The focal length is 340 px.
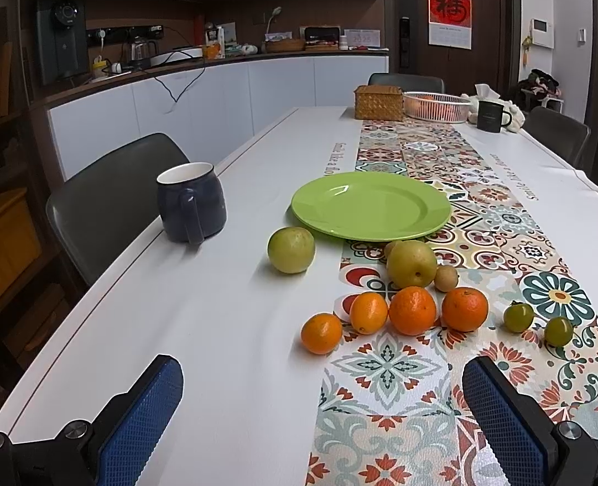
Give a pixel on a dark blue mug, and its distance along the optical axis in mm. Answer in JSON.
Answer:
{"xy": [191, 202], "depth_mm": 380}

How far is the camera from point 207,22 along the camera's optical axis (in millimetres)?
2105

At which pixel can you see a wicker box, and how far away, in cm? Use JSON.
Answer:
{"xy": [378, 102], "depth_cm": 100.1}

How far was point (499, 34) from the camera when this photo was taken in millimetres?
1866

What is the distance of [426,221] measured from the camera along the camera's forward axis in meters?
0.412

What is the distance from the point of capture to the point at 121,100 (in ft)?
3.232

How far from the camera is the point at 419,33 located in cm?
204.0

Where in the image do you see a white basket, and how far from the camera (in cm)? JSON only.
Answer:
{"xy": [437, 106], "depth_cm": 98.6}

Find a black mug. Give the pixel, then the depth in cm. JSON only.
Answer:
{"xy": [491, 116], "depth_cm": 90.9}

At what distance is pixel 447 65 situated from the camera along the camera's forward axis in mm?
2114

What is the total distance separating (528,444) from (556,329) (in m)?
0.240

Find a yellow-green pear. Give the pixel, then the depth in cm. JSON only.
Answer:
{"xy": [411, 264], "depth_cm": 29.9}

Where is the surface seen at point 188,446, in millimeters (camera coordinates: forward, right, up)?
(197, -79, -139)

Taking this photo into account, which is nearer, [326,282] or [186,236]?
[326,282]

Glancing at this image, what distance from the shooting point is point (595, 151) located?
1416 mm

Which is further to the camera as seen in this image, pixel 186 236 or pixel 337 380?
pixel 186 236

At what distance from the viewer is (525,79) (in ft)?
6.043

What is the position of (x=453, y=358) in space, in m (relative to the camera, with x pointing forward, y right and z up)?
(0.245, 0.125, -0.093)

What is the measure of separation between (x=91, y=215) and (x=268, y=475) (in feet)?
1.424

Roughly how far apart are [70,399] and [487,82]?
2.830 meters

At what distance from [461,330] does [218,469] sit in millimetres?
225

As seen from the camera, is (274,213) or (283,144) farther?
(283,144)

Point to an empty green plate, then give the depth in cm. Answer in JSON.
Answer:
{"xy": [371, 207], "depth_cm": 47.3}
